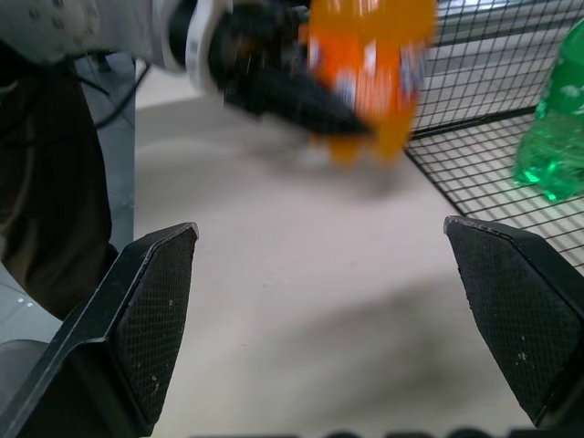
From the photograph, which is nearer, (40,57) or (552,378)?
(552,378)

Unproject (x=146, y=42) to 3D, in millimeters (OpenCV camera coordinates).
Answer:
(-87, -109, 220)

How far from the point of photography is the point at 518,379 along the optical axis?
0.237ft

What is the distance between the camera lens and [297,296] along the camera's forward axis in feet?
0.676

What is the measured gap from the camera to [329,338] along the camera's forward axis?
18.4 cm

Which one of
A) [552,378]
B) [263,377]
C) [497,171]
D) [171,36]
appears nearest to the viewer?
[552,378]

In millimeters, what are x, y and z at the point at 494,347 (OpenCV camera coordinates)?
(47, 30, 81)

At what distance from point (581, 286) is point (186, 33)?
0.720 feet

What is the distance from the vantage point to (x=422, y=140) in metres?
0.313

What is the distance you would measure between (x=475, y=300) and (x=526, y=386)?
0.075 ft

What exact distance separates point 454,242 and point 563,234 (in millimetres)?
192

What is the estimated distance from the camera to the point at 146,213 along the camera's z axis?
0.267 meters

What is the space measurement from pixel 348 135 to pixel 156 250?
148 millimetres

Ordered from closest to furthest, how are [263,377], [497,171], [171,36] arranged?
[263,377] → [171,36] → [497,171]

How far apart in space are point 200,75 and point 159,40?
3.7cm

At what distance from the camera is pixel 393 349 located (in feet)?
0.573

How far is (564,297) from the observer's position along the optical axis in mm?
61

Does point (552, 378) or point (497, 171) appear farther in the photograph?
point (497, 171)

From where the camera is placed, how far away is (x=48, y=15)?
0.196m

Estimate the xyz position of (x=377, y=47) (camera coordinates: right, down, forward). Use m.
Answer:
(0.047, -0.089, 0.187)

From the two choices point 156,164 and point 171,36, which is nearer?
point 171,36

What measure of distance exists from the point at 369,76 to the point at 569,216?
0.179 m

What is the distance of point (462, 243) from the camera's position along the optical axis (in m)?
0.095
